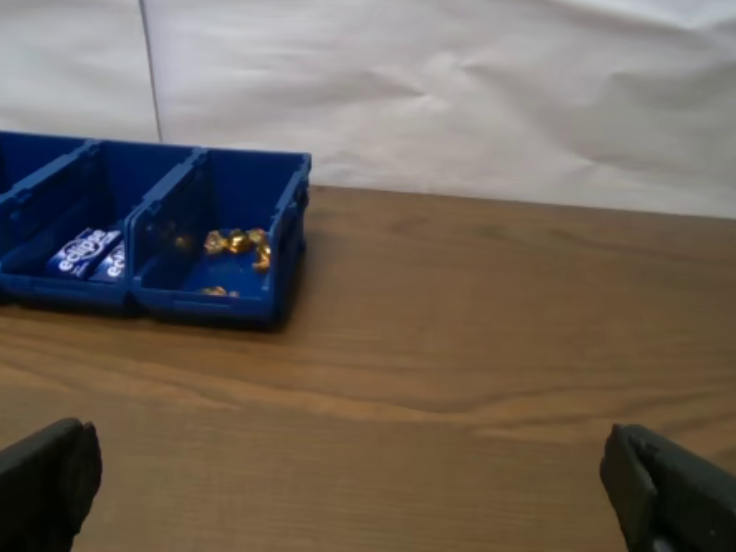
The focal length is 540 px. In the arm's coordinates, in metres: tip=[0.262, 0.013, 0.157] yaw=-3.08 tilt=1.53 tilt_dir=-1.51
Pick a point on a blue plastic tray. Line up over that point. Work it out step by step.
Blue plastic tray: pixel (163, 193)
Where the gripper would land: below the image
Error right in the image ≈ -0.143 m
Error up in the image ≈ 0.288 m
Image right, in the arm's axes = (cos(yaw), sin(yaw)) = (cos(-3.08), sin(-3.08)) = (-0.998, -0.062)
Image up, in the arm's axes = (-sin(yaw), cos(yaw)) = (0.062, -0.998)
Move = error right * image right + error up * image up = -0.143 * (-0.998, -0.062) + 0.288 * (0.062, -0.998) = (0.161, -0.279) m
Goal = tip + move = (0.262, 0.013) + (0.161, -0.279) = (0.423, -0.266) m
Length of the move = sqrt(0.161^2 + (-0.279)^2) = 0.322 m
Lined up before the move (within 0.02 m)? 0.322 >= 0.02, so no
